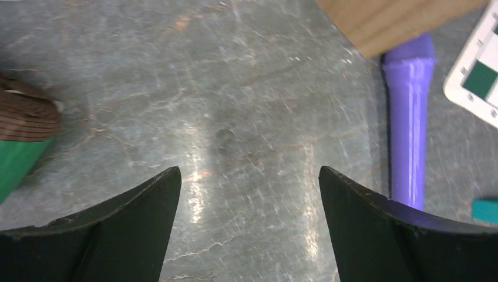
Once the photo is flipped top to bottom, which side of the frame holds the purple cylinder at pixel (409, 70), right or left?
right

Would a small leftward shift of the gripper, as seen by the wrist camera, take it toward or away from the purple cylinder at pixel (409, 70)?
away from

